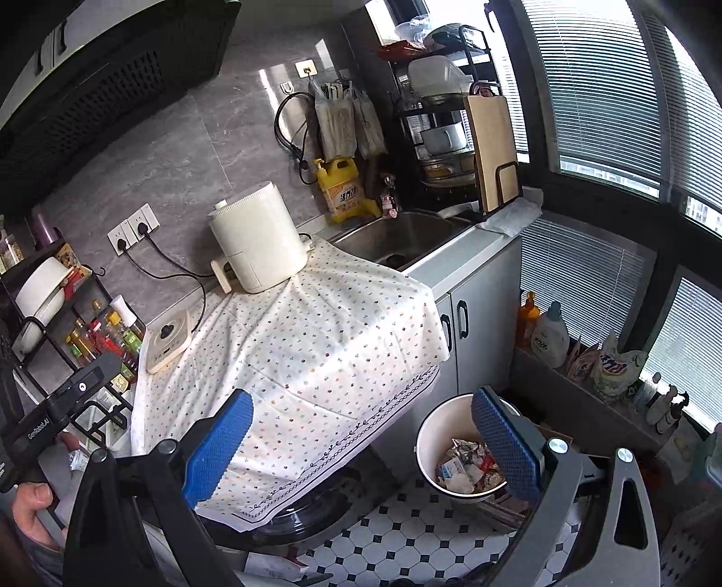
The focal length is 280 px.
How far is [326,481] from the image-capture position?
25.15 inches

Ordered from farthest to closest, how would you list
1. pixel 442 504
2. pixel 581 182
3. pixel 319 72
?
pixel 442 504 > pixel 319 72 > pixel 581 182

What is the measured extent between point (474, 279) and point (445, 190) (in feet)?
1.001

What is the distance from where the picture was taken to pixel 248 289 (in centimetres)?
72.0

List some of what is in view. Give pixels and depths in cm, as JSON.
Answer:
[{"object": "trash", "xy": [466, 468], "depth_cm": 61.0}]

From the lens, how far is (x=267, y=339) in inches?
22.01

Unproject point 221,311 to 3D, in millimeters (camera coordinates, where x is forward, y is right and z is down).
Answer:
(726, -398, 5)

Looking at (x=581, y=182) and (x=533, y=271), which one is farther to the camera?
(x=533, y=271)

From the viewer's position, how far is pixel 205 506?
0.409 meters

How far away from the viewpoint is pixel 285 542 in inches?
25.91

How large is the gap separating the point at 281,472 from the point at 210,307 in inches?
21.03

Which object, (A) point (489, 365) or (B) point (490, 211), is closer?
(B) point (490, 211)

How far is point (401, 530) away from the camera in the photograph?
87.7 cm

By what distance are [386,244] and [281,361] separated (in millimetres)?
594

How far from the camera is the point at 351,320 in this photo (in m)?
0.526

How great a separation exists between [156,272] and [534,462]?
3.237 ft

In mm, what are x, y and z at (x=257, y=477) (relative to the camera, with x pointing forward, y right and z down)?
(456, -206, 334)

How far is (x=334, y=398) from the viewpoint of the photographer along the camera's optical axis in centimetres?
49.0
